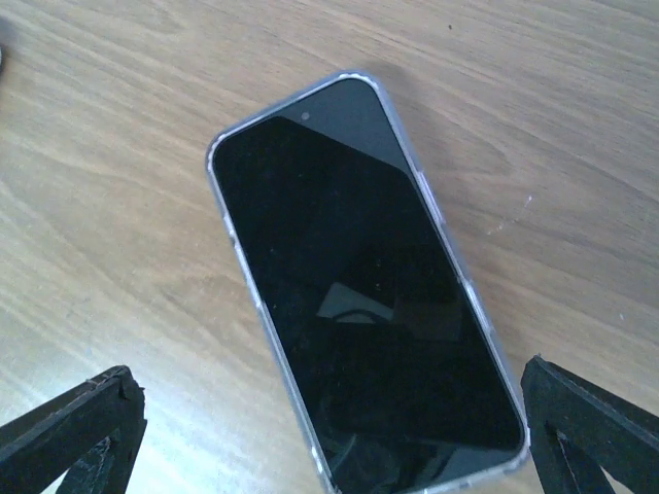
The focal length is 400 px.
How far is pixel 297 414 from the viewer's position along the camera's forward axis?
0.480 ft

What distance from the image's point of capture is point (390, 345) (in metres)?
0.14

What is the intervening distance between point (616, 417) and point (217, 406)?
0.454ft

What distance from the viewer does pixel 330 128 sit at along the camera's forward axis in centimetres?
15.0

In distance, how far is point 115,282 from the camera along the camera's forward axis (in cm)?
17.6

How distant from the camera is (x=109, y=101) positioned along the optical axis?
0.18m

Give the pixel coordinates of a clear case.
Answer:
(455, 260)

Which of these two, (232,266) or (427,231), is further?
(232,266)

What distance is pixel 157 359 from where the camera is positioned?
16.9 centimetres

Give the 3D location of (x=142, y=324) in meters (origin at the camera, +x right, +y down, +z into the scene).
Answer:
(-0.081, 0.033, 0.171)

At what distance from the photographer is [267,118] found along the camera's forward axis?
0.509 ft

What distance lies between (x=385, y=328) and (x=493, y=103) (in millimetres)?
93

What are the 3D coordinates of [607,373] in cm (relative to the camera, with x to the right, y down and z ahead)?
(9.4, 4.2, 13.5)

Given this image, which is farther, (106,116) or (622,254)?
(106,116)

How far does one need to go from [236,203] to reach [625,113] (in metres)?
0.14

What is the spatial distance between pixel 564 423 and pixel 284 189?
4.43 inches

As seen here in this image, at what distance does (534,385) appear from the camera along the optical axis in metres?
0.09
